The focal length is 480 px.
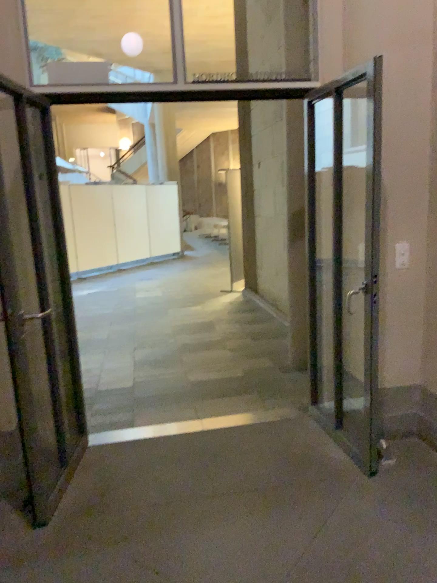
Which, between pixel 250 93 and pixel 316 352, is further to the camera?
pixel 316 352

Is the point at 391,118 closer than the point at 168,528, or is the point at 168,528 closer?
the point at 168,528

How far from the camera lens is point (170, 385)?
4.05 metres

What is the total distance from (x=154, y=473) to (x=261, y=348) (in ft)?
7.51

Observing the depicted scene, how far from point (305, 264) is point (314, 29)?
164 cm

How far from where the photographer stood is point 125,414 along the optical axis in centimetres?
354

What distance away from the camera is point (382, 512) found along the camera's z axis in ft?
7.71

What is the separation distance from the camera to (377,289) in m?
2.82

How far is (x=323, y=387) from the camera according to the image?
11.3ft

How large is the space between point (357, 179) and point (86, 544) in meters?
2.36

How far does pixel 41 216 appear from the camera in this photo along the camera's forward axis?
2.88 meters

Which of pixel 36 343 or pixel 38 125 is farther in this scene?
pixel 38 125

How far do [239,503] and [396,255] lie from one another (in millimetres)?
1617

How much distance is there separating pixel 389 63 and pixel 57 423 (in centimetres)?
272

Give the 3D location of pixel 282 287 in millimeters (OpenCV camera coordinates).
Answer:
(647, 19, 4844)

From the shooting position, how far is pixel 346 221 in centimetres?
292

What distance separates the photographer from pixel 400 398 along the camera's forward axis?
2.97 meters

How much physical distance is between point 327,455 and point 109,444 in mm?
1382

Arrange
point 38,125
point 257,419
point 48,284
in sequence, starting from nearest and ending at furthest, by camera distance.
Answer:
point 38,125 → point 48,284 → point 257,419

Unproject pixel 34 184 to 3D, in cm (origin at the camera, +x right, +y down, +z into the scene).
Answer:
(-107, -59, 282)

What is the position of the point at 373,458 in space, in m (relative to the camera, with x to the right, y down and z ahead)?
(0.85, 0.94, 2.64)

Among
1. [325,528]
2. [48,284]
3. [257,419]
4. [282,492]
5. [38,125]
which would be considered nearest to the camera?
[325,528]

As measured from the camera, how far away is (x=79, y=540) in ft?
7.43
